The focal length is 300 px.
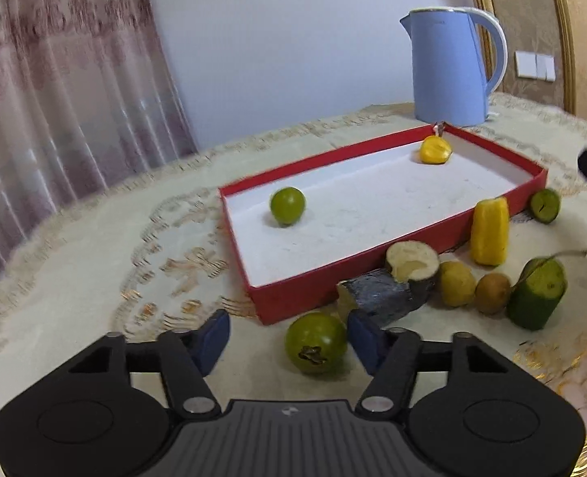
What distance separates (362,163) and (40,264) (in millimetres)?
514

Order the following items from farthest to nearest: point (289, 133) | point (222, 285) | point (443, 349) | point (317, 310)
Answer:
point (289, 133)
point (222, 285)
point (317, 310)
point (443, 349)

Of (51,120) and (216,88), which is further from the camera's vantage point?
(216,88)

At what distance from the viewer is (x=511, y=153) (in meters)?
0.274

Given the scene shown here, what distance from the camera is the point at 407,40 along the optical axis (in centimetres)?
103.3

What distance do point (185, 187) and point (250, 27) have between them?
3.140 feet

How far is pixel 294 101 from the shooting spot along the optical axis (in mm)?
1197

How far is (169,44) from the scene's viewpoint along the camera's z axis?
1036mm

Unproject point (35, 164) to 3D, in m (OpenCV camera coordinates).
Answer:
(-0.724, -0.213, 0.607)

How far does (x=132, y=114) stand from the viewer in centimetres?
100.0

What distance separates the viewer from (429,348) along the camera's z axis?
0.088 m

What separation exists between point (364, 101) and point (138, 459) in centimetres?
135.3

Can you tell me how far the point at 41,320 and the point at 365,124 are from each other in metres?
0.612

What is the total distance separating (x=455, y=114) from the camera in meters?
0.465

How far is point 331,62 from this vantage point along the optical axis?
3.613 ft

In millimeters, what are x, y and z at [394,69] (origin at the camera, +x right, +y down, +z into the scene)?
(434, -723, 1109)

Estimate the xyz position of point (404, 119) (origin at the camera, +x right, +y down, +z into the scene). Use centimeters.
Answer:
(21.9, -23.4, 54.0)

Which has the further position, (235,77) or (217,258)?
(235,77)

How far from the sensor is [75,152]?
75.8cm

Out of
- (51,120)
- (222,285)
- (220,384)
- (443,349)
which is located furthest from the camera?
(51,120)

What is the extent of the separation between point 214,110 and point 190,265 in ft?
3.737

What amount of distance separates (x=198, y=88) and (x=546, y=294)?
1.358m
